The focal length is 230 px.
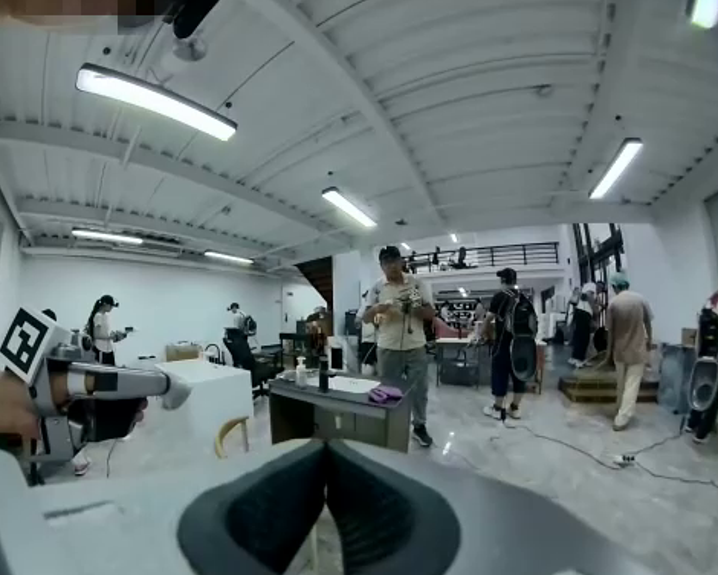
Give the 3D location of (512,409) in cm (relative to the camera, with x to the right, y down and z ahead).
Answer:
(184.4, 133.8, 225.6)

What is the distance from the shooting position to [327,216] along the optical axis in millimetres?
3937

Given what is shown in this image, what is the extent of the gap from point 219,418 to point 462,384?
3.746 meters

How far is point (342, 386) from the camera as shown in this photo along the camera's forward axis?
4.037 ft

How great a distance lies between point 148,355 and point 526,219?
7.564 metres

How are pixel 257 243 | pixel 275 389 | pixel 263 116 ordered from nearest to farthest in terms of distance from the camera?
pixel 275 389 < pixel 263 116 < pixel 257 243

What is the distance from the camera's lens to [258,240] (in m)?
4.721

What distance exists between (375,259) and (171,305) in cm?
450.2

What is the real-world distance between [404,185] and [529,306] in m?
2.128

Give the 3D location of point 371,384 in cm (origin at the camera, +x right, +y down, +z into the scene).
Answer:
(8.6, 56.7, 128.3)

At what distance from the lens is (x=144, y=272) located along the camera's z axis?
11.936 ft

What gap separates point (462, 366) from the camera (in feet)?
12.197

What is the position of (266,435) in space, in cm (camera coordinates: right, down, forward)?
(-89.6, 145.2, 187.4)

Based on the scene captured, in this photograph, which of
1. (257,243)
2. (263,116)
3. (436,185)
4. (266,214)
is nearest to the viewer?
(263,116)

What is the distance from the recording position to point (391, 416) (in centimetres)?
95.7

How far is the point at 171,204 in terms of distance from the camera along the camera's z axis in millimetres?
2777

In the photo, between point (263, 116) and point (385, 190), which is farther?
point (385, 190)

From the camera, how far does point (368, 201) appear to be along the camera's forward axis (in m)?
3.519

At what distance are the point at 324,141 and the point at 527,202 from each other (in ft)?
10.737

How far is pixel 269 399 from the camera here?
4.335 ft

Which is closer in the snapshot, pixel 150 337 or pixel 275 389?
pixel 275 389

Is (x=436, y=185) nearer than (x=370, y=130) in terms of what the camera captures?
No

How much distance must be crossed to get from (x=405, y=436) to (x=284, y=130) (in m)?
2.686
